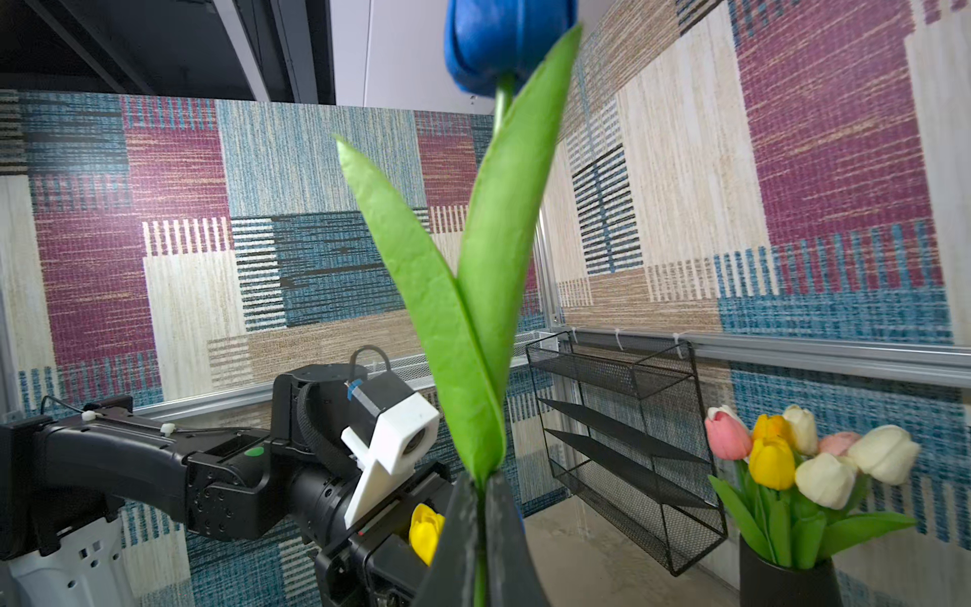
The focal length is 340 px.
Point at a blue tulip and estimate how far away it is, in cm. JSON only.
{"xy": [500, 34], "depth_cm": 8.1}
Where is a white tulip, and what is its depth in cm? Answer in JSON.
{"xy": [885, 451], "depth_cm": 27.4}
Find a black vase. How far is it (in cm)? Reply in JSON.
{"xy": [774, 587], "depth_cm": 32.7}
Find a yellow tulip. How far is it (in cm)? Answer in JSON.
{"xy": [770, 460], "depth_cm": 31.4}
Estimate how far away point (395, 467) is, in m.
0.185
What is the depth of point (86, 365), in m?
0.581
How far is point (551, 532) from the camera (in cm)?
74.0
